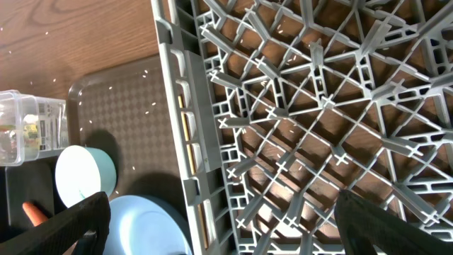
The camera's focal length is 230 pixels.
**Tell me how much farther the gripper must advance to line up with the light blue cup seen at <85, 173>.**
29.0 cm

**lateral offset of the light blue cup seen at <85, 173> from the gripper fingers?**
Left 26.9 cm

